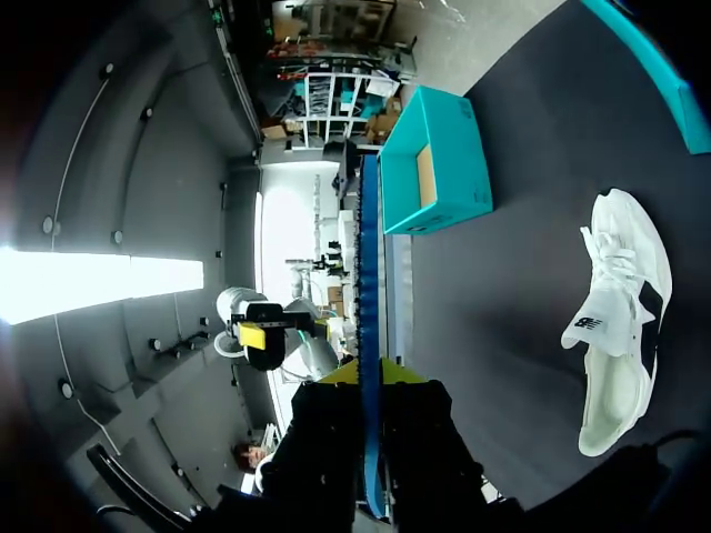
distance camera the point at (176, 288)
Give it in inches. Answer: Approximately 59.9 in.
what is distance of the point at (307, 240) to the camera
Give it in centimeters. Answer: 445.6 cm, roughly.
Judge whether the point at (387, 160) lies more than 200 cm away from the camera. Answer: no
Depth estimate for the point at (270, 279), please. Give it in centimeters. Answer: I'd say 440.8 cm.
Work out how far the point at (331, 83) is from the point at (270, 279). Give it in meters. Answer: It comes to 3.701 m.
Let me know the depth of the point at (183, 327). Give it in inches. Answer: 104.3 in from the camera.
